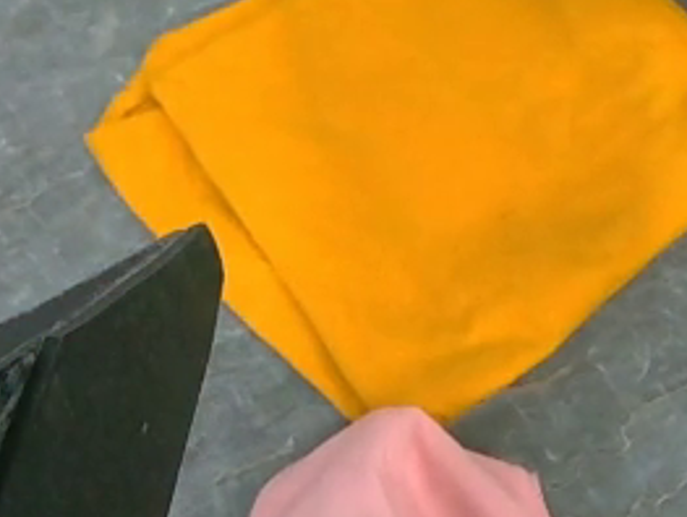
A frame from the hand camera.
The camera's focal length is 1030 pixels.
the surface at (129, 296) distance to camera ... 121 mm.
the surface at (416, 471) distance to camera ... 401 mm.
the surface at (309, 262) distance to camera ... 462 mm.
the surface at (152, 426) distance to camera ... 130 mm.
the surface at (395, 298) distance to camera ... 453 mm.
the surface at (291, 426) distance to camera ... 454 mm.
estimated depth of the surface at (612, 434) ... 440 mm.
Euclidean the surface at (416, 471)–the surface at (152, 426) ... 283 mm.
